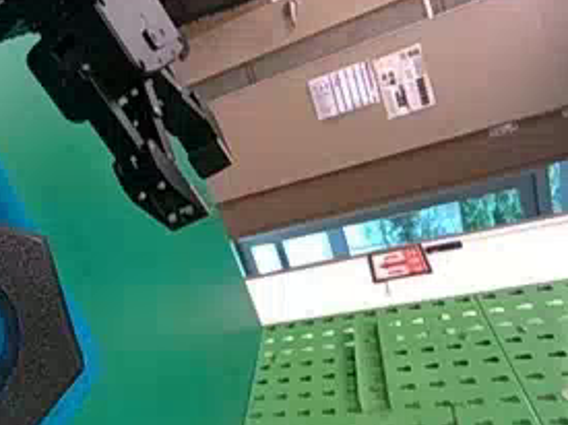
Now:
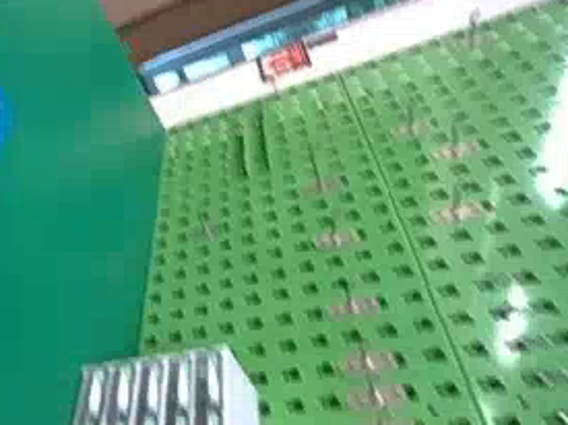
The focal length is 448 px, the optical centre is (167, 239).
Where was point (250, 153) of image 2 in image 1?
[365, 380]
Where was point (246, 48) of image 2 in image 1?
[349, 232]
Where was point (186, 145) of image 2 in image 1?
[285, 349]
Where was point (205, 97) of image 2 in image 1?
[308, 290]
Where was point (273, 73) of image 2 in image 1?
[387, 276]
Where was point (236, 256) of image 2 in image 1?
out of view
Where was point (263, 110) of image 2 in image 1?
[378, 323]
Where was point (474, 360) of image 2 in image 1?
out of view
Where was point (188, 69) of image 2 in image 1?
[290, 249]
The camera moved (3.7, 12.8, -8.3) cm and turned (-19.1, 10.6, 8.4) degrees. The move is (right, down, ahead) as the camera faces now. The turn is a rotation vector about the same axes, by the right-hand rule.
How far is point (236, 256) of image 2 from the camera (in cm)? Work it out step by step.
In image 1: out of view, so can't triangulate
Depth ≈ 89.0 cm
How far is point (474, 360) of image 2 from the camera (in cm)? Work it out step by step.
In image 1: out of view, so can't triangulate
Depth ≈ 59.3 cm
